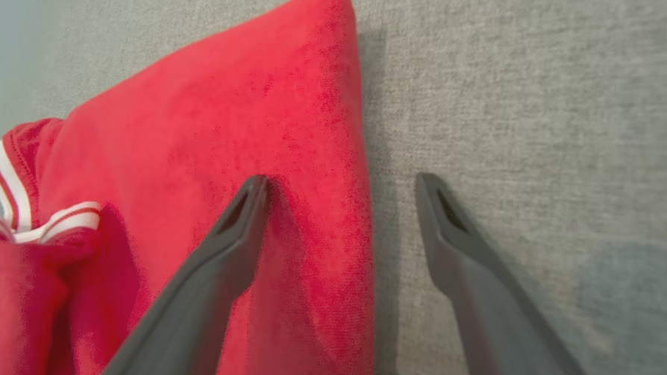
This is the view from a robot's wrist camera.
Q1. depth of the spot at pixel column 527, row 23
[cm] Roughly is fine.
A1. About 9 cm.

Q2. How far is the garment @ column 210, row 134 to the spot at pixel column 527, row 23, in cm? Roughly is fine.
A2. Approximately 10 cm.

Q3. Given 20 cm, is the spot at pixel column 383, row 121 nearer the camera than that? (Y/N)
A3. Y

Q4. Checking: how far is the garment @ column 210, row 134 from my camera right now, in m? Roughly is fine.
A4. Roughly 0.12 m from the viewpoint.

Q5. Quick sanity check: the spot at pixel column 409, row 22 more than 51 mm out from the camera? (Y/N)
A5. Y

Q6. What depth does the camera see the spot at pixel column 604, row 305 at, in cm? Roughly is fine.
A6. 7 cm from the camera.

